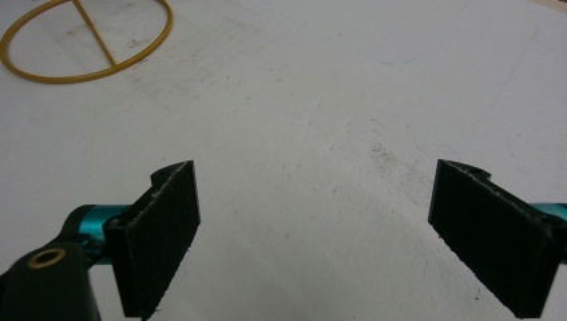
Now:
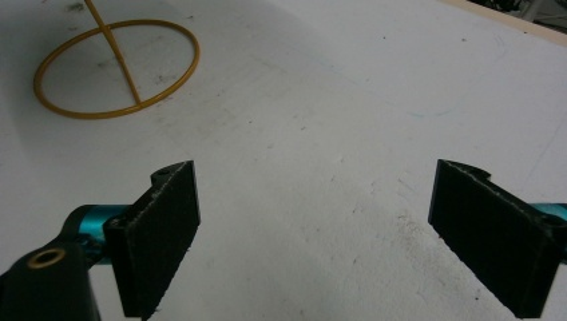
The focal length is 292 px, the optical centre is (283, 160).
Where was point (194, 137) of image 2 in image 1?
[173, 93]
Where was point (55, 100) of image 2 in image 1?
[25, 68]
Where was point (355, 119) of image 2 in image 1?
[329, 70]
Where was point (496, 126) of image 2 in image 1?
[460, 69]
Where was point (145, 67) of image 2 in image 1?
[117, 33]
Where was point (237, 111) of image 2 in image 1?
[214, 68]
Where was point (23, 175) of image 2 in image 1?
out of view
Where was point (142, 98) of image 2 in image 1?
[117, 61]
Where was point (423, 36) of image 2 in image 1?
out of view
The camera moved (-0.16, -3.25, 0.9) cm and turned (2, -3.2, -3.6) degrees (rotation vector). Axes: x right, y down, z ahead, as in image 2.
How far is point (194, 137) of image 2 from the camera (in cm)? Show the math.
Same point in image 1: (173, 93)
Lens distortion: small
With the camera's turn undone = (173, 93) rotated by (-2, 3.2, 3.6) degrees = (196, 99)
Disparity in y = 99 − 137 = -38 px
Pixels from centre = 99 − 160 = -61 px
Depth = (focal length × move down − pixels from centre × move ahead) ÷ disparity = (292 × (-3.25) − (-61) × 0.9) ÷ (-38) = (-949 − (-54.9)) ÷ (-38) = -894.1 ÷ (-38) = 23.5 cm
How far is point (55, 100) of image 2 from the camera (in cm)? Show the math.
Same point in image 1: (25, 68)
Lens distortion: small
With the camera's turn undone = (25, 68) rotated by (-2, 3.2, 3.6) degrees = (61, 68)
Disparity in y = 68 − 100 = -32 px
Pixels from centre = 68 − 160 = -92 px
Depth = (focal length × move down − pixels from centre × move ahead) ÷ disparity = (292 × (-3.25) − (-92) × 0.9) ÷ (-32) = (-949 − (-82.8)) ÷ (-32) = -866.2 ÷ (-32) = 27.1 cm
